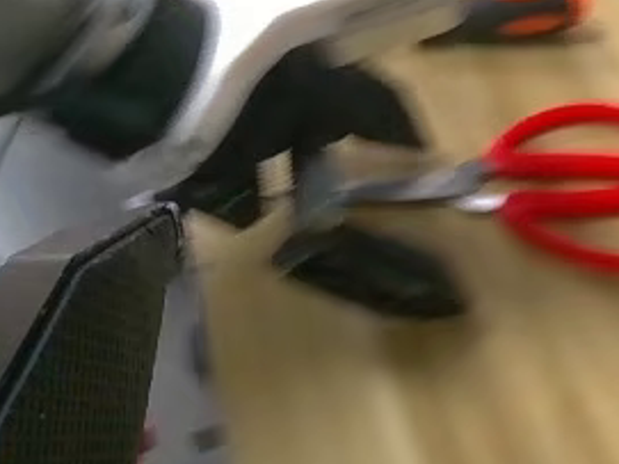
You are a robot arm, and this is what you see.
What is the distance between the camera and the scissors at pixel 590,186 in cm?
Answer: 34.5
Is point 371,40 at a shallower depth than point 44,366?
Answer: No
Find the distance between the scissors at pixel 590,186 and point 480,376. I need it in cm.
Answer: 10.1
Is point 480,376 in excess of 50 centimeters from the lens?
Answer: No
what's the real distance point 44,366 to point 65,424
I need it in cm.
Answer: 0.6
what depth is point 65,424 at
I need it in cm.
Answer: 7.7
How far away from the viewer does point 579,21 sit in cm?
Answer: 41.0
